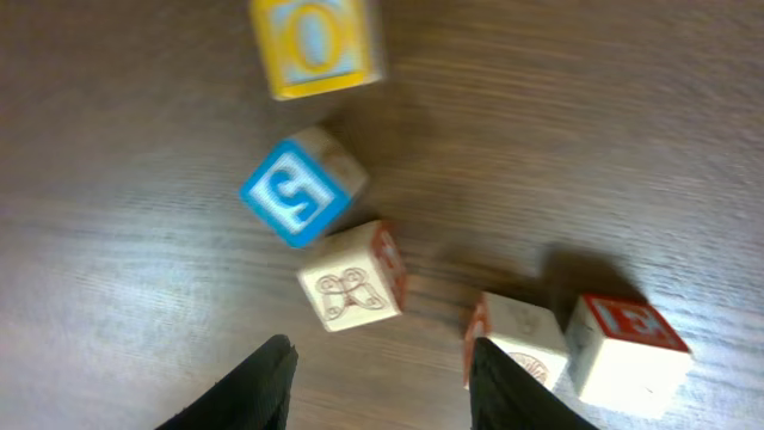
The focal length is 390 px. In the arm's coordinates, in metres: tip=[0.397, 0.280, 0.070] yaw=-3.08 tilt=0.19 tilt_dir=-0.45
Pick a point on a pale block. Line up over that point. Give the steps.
Pale block: at (351, 275)
Going straight down, the gripper lands at: (408, 236)
Error right in the image ≈ -0.018 m
Error up in the image ≈ -0.004 m
Image right, in the arm's axes = (cos(yaw), sin(yaw)) = (cos(-3.08), sin(-3.08)) = (-0.998, -0.062)
Image up, in the arm's axes = (-sin(yaw), cos(yaw)) = (0.062, -0.998)
Move = error right · image right + error up · image up = -0.018 · (-0.998, -0.062) + (-0.004) · (0.062, -0.998) = (0.018, 0.005) m
Goal = tip + move = (0.397, 0.280) + (0.018, 0.005) = (0.415, 0.285) m
Length of the move = √(0.018² + 0.005²) = 0.019 m
Lined up before the move (within 0.02 m)? 0.019 < 0.02, so yes
